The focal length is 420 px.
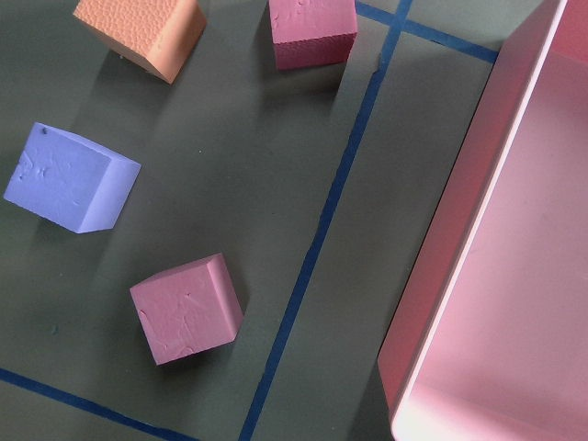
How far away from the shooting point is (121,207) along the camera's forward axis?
1.164 ft

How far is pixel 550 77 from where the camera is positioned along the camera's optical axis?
35.2 centimetres

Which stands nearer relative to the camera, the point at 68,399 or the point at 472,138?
the point at 472,138

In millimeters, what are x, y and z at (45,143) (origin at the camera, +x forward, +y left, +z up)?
(299, 176, 53)

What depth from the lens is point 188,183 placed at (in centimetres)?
35.8

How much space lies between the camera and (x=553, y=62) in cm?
35.2

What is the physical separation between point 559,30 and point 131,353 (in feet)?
1.425

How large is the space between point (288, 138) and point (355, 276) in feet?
0.424

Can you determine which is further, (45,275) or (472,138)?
(45,275)

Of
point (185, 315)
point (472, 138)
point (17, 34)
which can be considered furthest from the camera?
point (17, 34)

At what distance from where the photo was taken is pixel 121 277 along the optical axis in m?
0.361

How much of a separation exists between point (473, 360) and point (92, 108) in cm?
38.5

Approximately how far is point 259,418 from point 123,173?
23.4 centimetres

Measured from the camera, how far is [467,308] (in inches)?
14.11

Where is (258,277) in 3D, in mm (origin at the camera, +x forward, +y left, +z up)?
(361, 31, -49)

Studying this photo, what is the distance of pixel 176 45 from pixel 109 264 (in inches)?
7.37

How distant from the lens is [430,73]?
35.4 centimetres

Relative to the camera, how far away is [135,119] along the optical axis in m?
0.356

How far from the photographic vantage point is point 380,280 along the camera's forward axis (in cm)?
36.0

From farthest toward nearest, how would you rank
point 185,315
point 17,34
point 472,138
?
point 17,34
point 472,138
point 185,315

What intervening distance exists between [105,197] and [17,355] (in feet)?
0.558

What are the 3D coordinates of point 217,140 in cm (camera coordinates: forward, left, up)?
(35.7, 6.5, 6.6)

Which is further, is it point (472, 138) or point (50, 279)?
point (50, 279)
